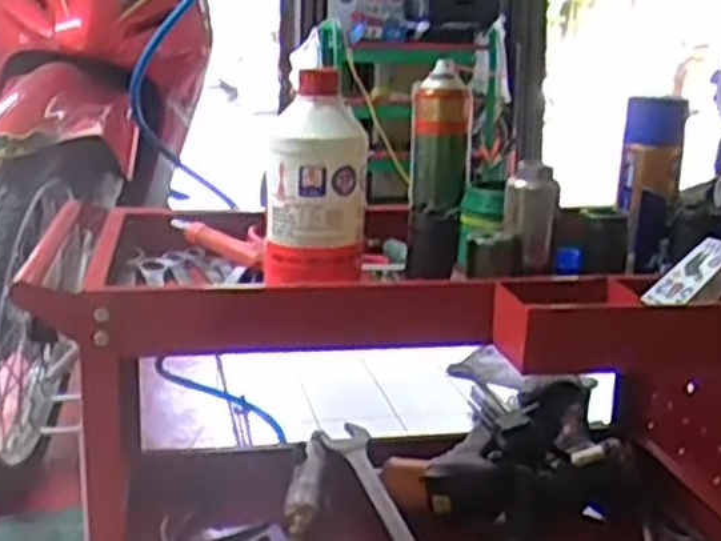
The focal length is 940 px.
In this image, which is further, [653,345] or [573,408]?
[573,408]

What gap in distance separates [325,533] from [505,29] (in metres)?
2.01

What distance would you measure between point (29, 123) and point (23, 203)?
19.3 cm

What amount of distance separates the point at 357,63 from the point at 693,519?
2088 millimetres

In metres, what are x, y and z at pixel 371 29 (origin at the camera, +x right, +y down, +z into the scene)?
(0.032, -0.722, 2.823)

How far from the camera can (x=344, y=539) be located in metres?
1.02

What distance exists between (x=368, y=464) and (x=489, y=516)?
15.0cm

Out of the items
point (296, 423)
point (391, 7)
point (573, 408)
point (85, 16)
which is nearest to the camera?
point (573, 408)

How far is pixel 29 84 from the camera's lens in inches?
52.57

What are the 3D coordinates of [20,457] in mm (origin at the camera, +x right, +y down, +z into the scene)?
(-497, 274, 1384)

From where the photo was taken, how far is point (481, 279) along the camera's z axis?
2.571 ft

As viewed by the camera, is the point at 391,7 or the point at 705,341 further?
the point at 391,7

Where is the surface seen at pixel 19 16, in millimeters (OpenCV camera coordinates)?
(-501, -373, 1390)

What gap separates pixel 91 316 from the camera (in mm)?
710

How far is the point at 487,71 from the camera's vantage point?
282.3 cm

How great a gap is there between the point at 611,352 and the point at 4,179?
0.79 m

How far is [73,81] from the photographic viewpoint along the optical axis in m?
1.34

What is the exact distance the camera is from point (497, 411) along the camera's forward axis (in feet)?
3.69

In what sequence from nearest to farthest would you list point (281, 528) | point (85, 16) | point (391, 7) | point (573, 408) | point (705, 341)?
point (705, 341)
point (281, 528)
point (573, 408)
point (85, 16)
point (391, 7)

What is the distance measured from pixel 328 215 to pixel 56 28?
0.78 m

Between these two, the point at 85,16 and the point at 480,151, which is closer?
the point at 85,16

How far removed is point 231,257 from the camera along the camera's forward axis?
94.8cm

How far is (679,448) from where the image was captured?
1093mm
